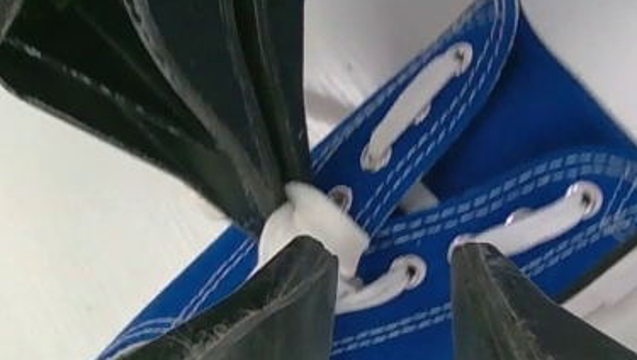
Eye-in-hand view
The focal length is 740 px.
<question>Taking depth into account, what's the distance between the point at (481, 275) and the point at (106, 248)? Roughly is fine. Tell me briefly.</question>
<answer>8 inches or so.</answer>
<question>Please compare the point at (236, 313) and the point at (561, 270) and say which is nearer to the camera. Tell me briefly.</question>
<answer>The point at (236, 313), I think.</answer>
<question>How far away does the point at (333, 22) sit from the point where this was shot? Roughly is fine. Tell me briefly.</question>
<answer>Depth: 10 inches.</answer>
